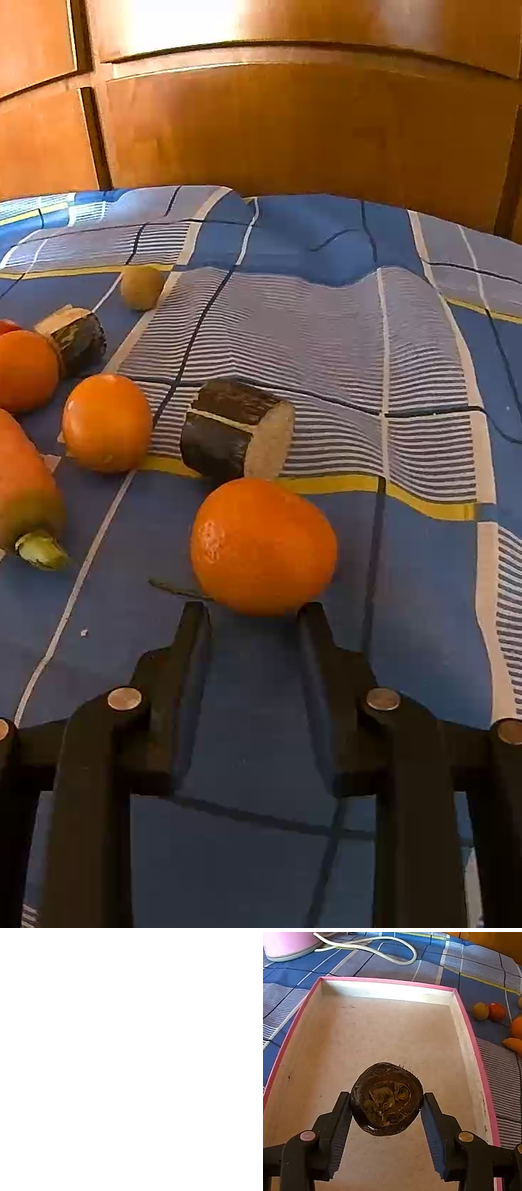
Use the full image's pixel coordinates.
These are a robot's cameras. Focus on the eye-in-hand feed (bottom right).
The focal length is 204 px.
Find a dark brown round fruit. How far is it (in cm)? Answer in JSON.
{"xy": [387, 1111], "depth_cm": 10.3}
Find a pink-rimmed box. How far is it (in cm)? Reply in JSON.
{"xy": [387, 985], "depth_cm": 26.0}
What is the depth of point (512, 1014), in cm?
28.9
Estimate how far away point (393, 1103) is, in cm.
10.5
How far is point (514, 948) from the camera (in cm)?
39.2
